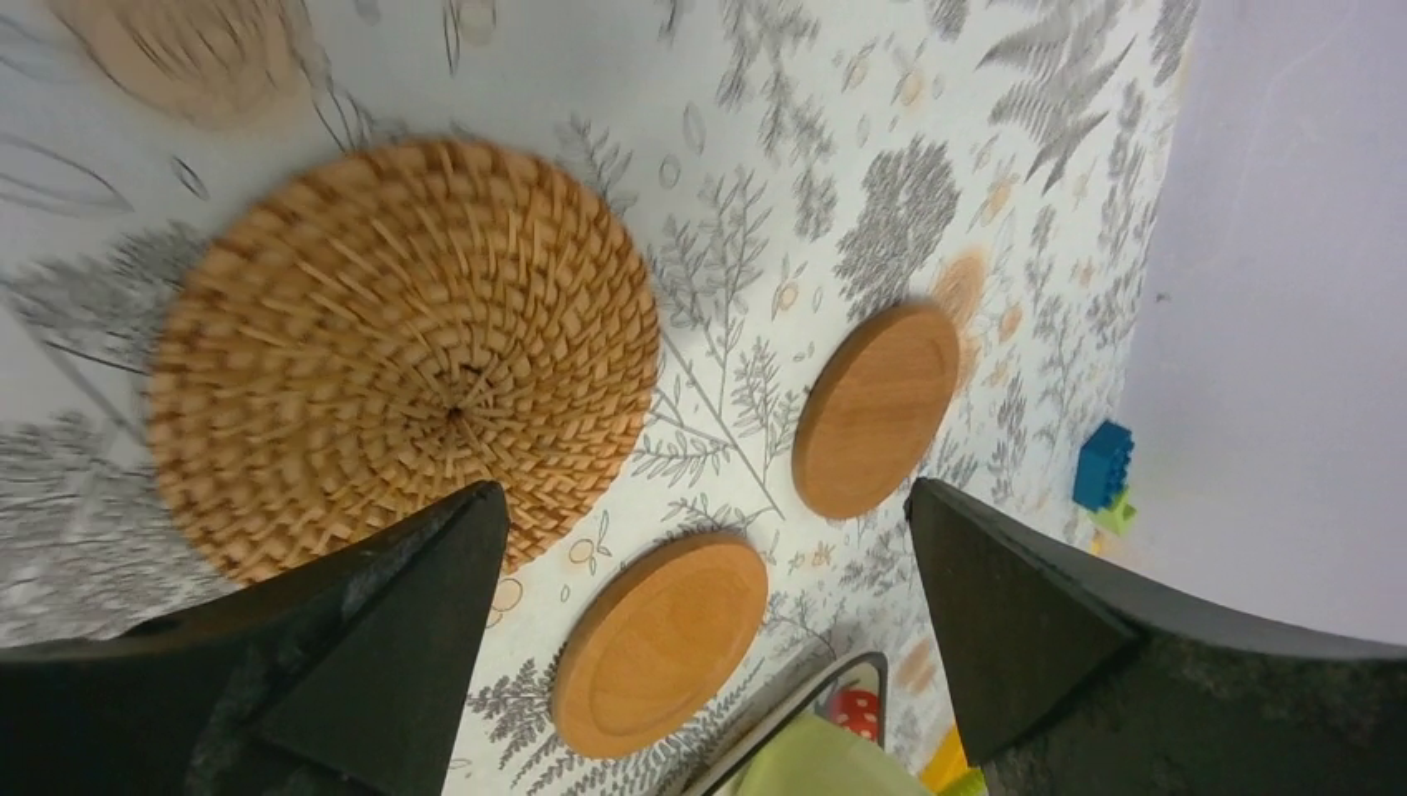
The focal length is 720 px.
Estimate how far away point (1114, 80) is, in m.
0.29
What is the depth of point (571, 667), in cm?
21.7
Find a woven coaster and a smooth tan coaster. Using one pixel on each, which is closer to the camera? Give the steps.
Woven coaster: pixel (407, 347), depth ~ 14.0 cm
Smooth tan coaster: pixel (881, 393), depth ~ 26.5 cm
Depths: 14.0 < 26.5
Closer: woven coaster
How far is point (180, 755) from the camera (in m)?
0.06
